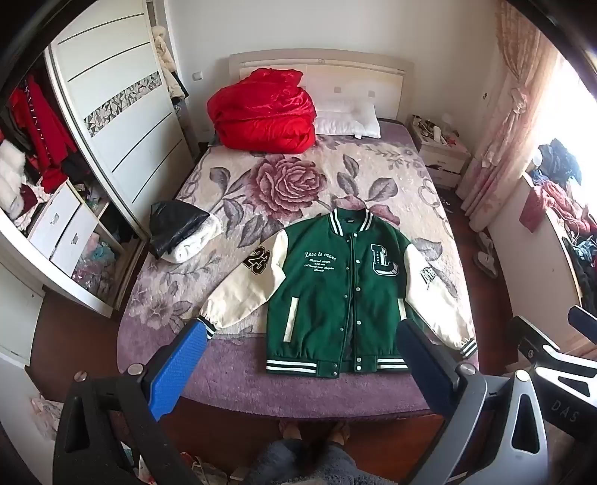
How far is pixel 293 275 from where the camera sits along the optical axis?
81.4 cm

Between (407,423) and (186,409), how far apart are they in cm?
116.6

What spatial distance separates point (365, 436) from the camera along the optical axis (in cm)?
83.6

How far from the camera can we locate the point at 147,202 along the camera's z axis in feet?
4.575

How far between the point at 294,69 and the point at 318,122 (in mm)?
474

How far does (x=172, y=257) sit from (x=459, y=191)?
2.083 metres

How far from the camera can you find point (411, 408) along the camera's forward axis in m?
0.531

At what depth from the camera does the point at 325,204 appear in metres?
1.032

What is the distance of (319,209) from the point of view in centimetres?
101.7

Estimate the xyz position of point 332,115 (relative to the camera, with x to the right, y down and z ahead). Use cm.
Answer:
(22.0, -92.9, 134.3)

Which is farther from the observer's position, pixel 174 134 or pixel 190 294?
pixel 174 134

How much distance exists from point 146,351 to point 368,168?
1.383m

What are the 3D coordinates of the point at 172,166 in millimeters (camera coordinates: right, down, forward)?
(-1065, -721, 1593)

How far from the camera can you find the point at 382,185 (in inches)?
42.93

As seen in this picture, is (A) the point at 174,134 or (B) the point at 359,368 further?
(A) the point at 174,134

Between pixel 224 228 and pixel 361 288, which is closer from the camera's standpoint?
pixel 361 288

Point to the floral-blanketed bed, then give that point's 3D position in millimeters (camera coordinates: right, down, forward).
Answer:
(231, 175), at (-369, -416, 1152)

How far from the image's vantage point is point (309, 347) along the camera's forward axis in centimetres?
64.7
